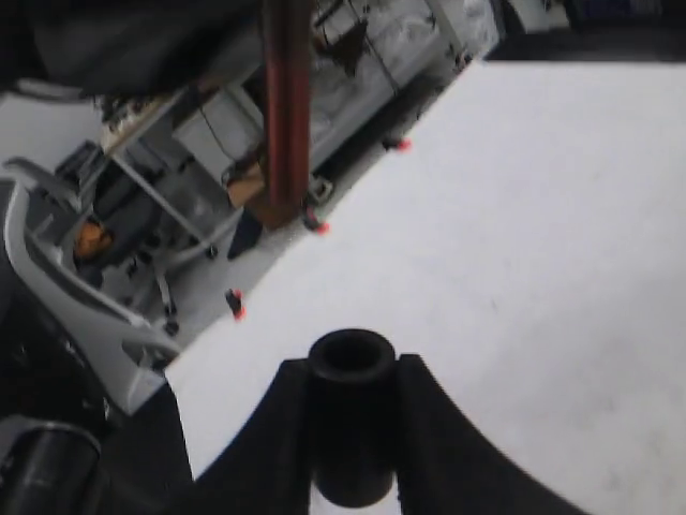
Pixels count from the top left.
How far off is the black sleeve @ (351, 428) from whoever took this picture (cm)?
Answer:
10.2 centimetres.
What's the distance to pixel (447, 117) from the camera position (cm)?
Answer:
72.2 centimetres.
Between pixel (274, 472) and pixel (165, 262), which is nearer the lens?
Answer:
Pixel (274, 472).
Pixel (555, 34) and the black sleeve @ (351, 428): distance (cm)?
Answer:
74.7 centimetres.
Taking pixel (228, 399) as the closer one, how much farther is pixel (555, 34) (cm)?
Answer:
15.0 centimetres.
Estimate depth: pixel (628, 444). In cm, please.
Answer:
30.9 centimetres.
